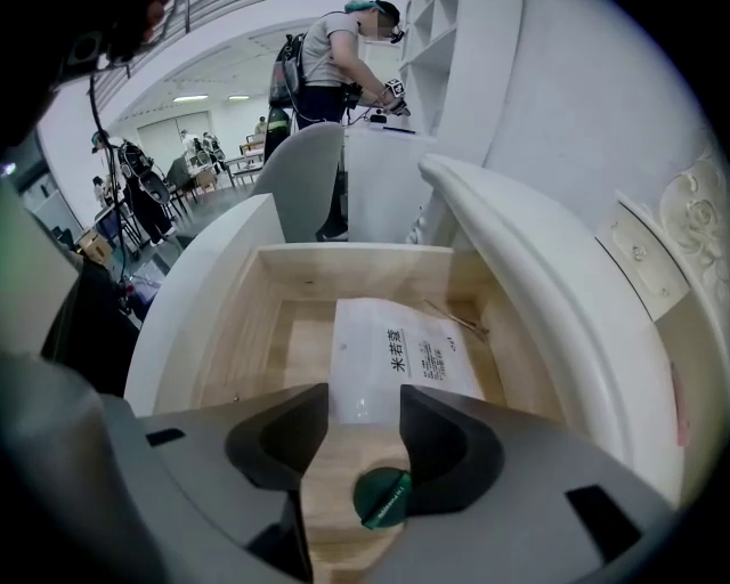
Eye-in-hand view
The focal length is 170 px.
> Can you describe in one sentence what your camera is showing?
My gripper is over an open drawer in white furniture that holds a flat white item with printed black text, and people wearing backpacks are working in the room beyond.
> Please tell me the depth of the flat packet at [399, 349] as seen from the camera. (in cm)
16.7 centimetres
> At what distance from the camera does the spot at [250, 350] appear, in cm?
12.8 centimetres
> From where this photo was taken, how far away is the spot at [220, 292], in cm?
9.9 centimetres
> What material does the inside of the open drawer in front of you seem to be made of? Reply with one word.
Wood
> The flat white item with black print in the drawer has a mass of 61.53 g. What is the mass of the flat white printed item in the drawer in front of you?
Its mass is 61.53 g.
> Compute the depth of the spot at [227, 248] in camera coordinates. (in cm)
10.7 centimetres
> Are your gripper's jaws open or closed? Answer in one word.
Open
